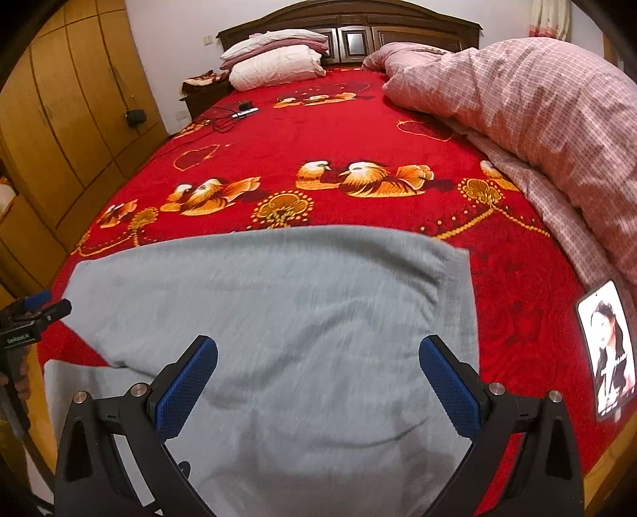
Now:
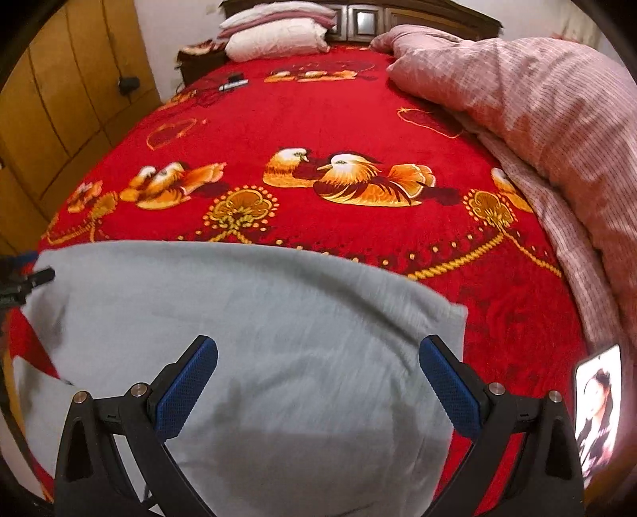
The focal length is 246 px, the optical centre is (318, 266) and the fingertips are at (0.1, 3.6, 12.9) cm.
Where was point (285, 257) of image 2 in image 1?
[328, 232]
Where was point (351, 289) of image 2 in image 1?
[382, 247]
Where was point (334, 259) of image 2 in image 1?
[366, 228]
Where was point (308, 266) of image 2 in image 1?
[347, 235]
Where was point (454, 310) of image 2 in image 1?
[459, 250]
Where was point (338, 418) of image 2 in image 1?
[386, 346]
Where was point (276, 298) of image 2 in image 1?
[324, 263]
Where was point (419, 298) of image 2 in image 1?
[432, 247]
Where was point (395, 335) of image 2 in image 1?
[419, 278]
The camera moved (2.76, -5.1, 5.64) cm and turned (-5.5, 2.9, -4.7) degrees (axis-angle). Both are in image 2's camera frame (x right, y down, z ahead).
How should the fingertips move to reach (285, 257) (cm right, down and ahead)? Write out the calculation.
Match in image 1: (328, 232)
Lens distortion: small
Without the rotation = (328, 232) rotated by (5.5, -2.9, 4.7) degrees = (319, 208)
Shift in y = 208 - 257 = -49 px
Pixels from centre = 208 - 266 = -58 px
Depth = (focal length × move down - pixels from centre × move ahead) / shift = (246 × (-5.1) - (-58) × 5.64) / (-49) = (-1254.6 - (-327.12)) / (-49) = -927.48 / (-49) = 18.9 cm
Right of the camera = (x - centre x) × depth / focal length = (285 - 318) × 18.9 / 246 = -2.5 cm
Down from the camera = (y - centre y) × depth / focal length = (257 - 266) × 18.9 / 246 = -0.7 cm
Offset = (right, down, depth) - fingertips = (-2.5, -0.7, 18.9) - (0.1, 3.6, 12.9) = (-2.6, -4.3, 6.0) cm
Is that point where the fingertips would close? no
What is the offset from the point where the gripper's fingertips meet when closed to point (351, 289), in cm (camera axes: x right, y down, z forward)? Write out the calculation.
Match in image 1: (382, 247)
Lens distortion: small
Without the rotation = (382, 247) rotated by (5.5, -2.9, 4.7) degrees = (372, 228)
Shift in y = 228 - 289 = -61 px
Pixels from centre = 228 - 266 = -38 px
Depth = (focal length × move down - pixels from centre × move ahead) / shift = (246 × (-5.1) - (-38) × 5.64) / (-61) = (-1254.6 - (-214.32)) / (-61) = -1040.28 / (-61) = 17.1 cm
Right of the camera = (x - centre x) × depth / focal length = (351 - 318) × 17.1 / 246 = 2.3 cm
Down from the camera = (y - centre y) × depth / focal length = (289 - 266) × 17.1 / 246 = 1.6 cm
Offset = (right, down, depth) - fingertips = (2.3, 1.6, 17.1) - (0.1, 3.6, 12.9) = (2.2, -2.0, 4.2) cm
Is that point where the fingertips would close? no
